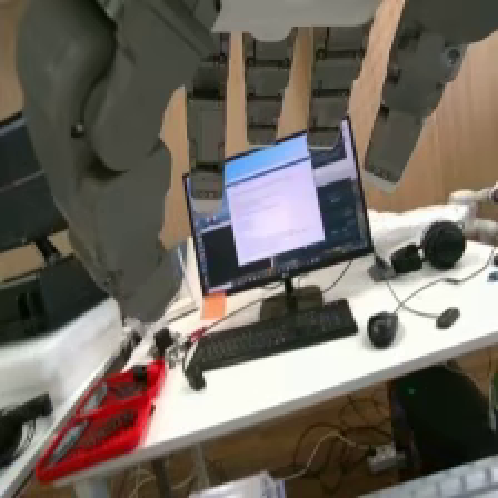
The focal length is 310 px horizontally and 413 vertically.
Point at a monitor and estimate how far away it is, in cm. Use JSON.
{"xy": [287, 210], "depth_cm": 94.8}
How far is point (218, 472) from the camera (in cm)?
152.8
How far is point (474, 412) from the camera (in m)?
0.792
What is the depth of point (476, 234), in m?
2.358
